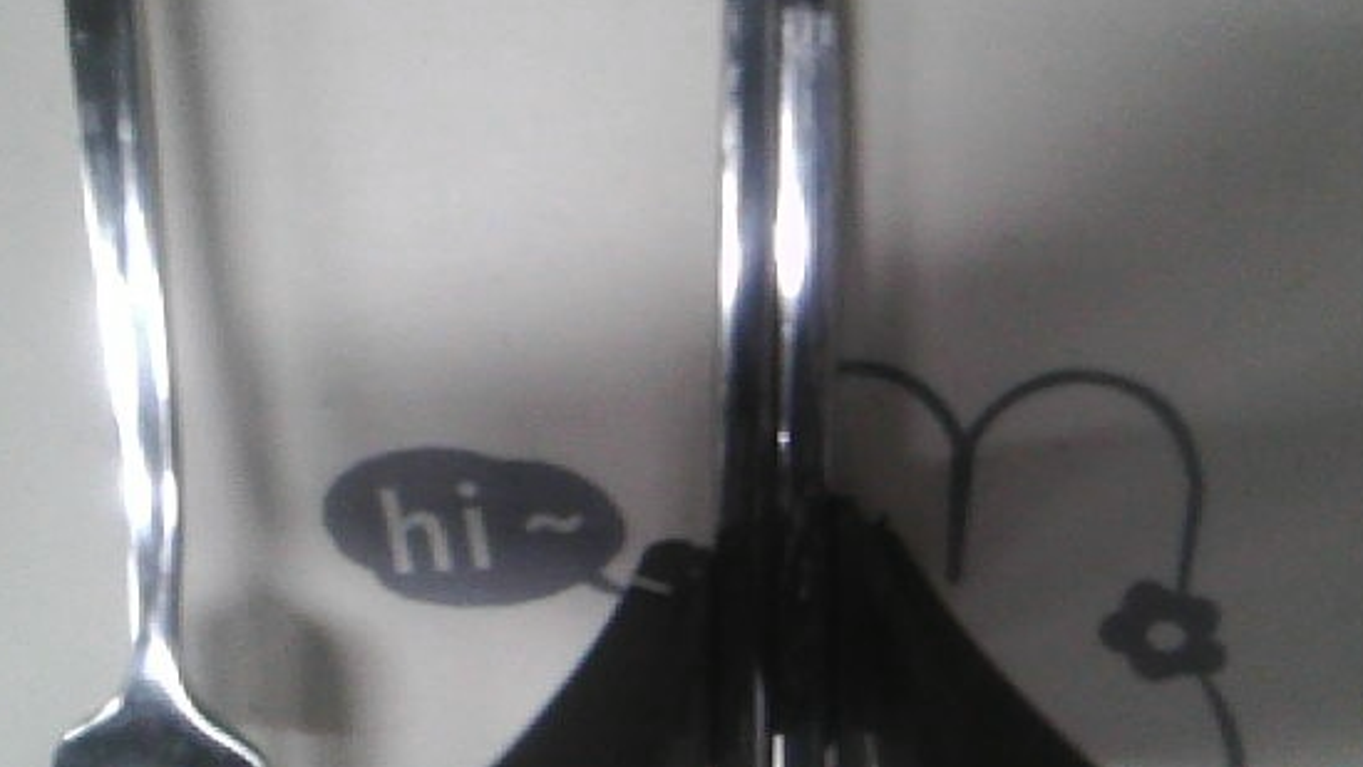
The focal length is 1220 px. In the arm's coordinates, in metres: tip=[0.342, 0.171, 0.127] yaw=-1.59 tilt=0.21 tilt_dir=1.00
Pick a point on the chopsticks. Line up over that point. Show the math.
Chopsticks: at (778, 105)
Going straight down, the gripper lands at: (797, 605)
Error right in the picture ≈ -0.001 m
Error up in the picture ≈ 0.050 m
Picture right, in the arm's axes = (cos(yaw), sin(yaw)) = (cos(-1.59), sin(-1.59)) = (-0.019, -1.000)
Picture up, in the arm's axes = (-sin(yaw), cos(yaw)) = (1.000, -0.019)
Move = error right · picture right + error up · picture up = -0.001 · (-0.019, -1.000) + 0.050 · (1.000, -0.019) = (0.050, 0.000) m
Target = tip + move = (0.342, 0.171) + (0.050, 0.000) = (0.392, 0.171) m
Distance to move = √(0.050² + 0.000²) = 0.050 m
Lined up before moving (within 0.02 m)? 0.050 ≥ 0.02, so no
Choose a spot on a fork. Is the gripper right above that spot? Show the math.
Fork: at (107, 229)
Going straight down, the gripper lands at: (797, 605)
Error right in the picture ≈ -0.067 m
Error up in the picture ≈ 0.039 m
Picture right, in the arm's axes = (cos(yaw), sin(yaw)) = (cos(-1.59), sin(-1.59)) = (-0.019, -1.000)
Picture up, in the arm's axes = (-sin(yaw), cos(yaw)) = (1.000, -0.019)
Move = error right · picture right + error up · picture up = -0.067 · (-0.019, -1.000) + 0.039 · (1.000, -0.019) = (0.040, 0.066) m
Target = tip + move = (0.342, 0.171) + (0.040, 0.066) = (0.382, 0.237) m
Distance to move = √(0.040² + 0.066²) = 0.077 m
Lined up (within 0.02 m)? 0.077 ≥ 0.02, so no
